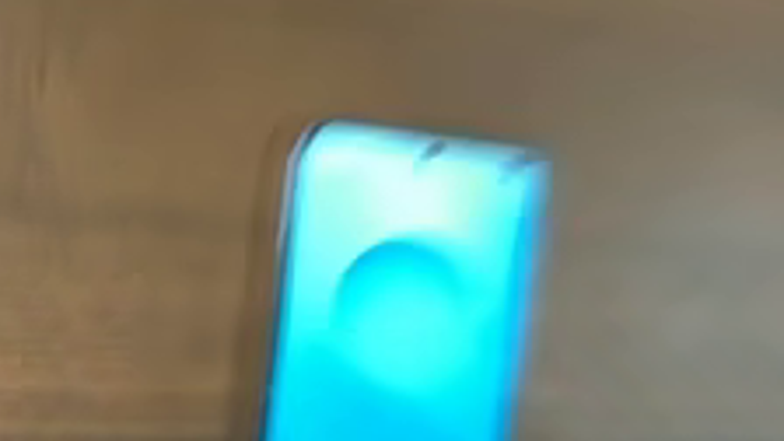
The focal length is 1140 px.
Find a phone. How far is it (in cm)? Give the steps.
Pixel: (414, 208)
Endpoints: (266, 392), (513, 420)
Span in the image = √((513 − 266)² + (420 − 392)²) = 249 px
Actual span ≈ 7.1 cm
Distance = focal length × actual span / span in the image = 1140 × 7.1 / 249 = 32.5 cm
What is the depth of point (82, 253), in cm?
28.2
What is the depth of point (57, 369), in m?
0.283
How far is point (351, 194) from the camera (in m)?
0.295
